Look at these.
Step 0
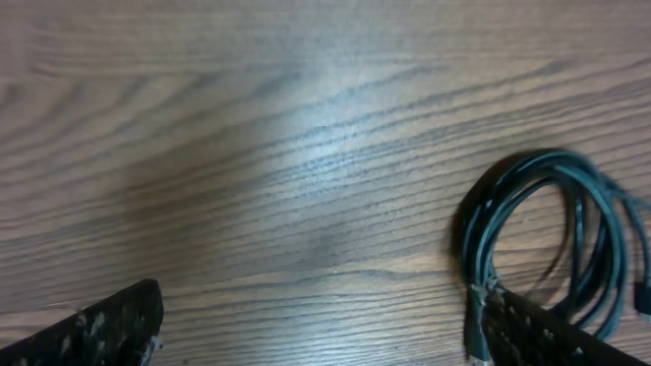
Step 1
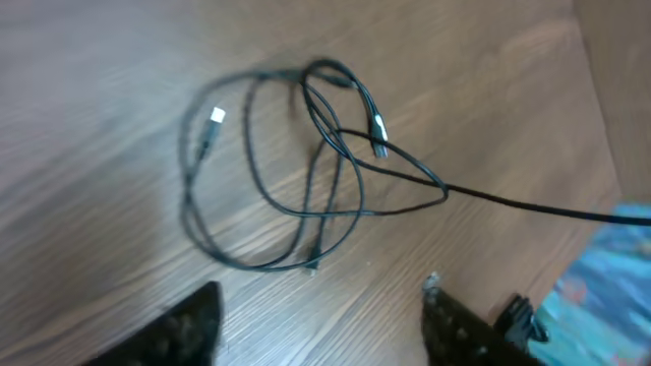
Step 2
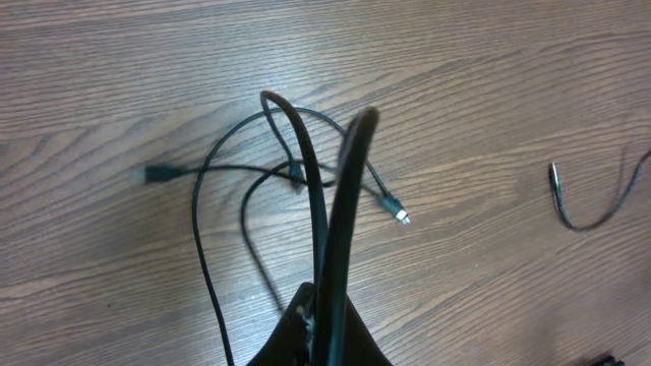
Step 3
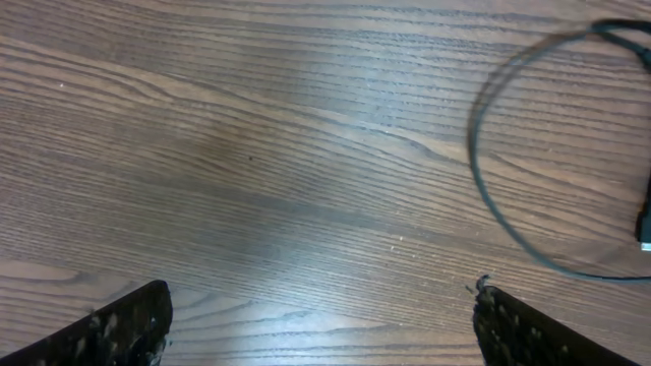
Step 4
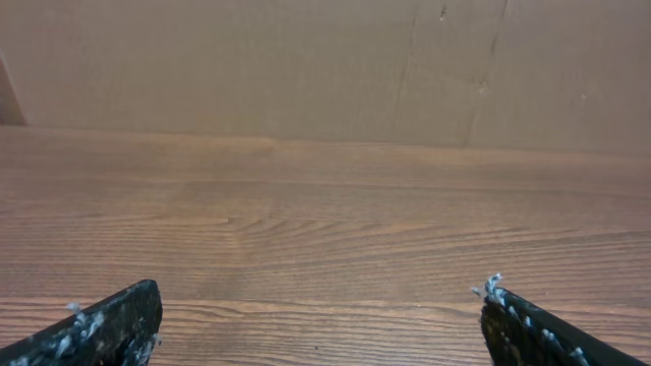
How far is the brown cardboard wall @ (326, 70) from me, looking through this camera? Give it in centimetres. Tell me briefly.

Around 57.0 cm.

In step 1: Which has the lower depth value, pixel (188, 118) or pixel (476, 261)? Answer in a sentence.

Pixel (188, 118) is closer to the camera.

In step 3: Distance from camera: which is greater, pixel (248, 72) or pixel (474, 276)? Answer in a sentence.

Pixel (474, 276) sits farther back.

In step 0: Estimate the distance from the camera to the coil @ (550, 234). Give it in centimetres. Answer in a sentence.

The camera is 23.2 cm from the coil @ (550, 234).

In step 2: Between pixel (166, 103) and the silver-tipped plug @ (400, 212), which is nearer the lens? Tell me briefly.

Pixel (166, 103), I think.

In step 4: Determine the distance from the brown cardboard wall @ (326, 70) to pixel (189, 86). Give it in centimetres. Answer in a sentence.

My estimate is 24.0 cm.

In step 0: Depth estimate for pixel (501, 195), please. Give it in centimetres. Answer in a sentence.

I'd say 20.4 cm.

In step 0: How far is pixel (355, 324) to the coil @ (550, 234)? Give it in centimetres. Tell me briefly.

Roughly 15.2 cm in a straight line.

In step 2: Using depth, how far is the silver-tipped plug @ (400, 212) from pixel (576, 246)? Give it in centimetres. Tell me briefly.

Roughly 30.1 cm in a straight line.

